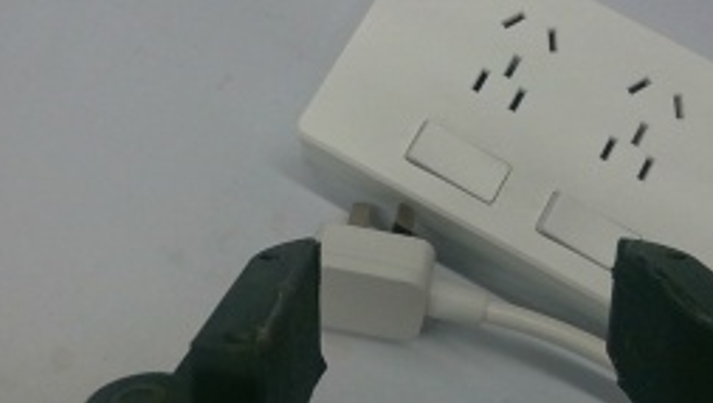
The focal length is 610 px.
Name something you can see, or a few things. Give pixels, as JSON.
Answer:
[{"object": "white cord", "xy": [519, 325]}]

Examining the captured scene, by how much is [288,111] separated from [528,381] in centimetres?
12.1

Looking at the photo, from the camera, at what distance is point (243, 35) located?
0.739 ft

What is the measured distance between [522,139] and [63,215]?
0.499 ft

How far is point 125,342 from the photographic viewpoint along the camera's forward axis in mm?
201

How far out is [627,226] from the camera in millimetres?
174

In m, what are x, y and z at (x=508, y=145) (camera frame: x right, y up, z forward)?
(0.046, 0.017, 0.183)

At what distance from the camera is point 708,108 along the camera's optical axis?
0.596 feet

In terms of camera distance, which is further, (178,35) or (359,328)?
(178,35)

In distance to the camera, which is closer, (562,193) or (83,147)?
(562,193)

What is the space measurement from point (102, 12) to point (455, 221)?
0.148 meters

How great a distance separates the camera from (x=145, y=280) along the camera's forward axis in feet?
0.674

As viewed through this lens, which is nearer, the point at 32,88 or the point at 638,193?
the point at 638,193

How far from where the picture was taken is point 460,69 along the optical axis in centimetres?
19.0

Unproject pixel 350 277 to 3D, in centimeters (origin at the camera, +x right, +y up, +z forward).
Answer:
(-0.1, -2.1, 16.6)

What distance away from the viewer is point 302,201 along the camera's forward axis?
0.684 feet

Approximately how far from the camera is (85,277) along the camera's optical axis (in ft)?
0.679

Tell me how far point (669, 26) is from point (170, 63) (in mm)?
178
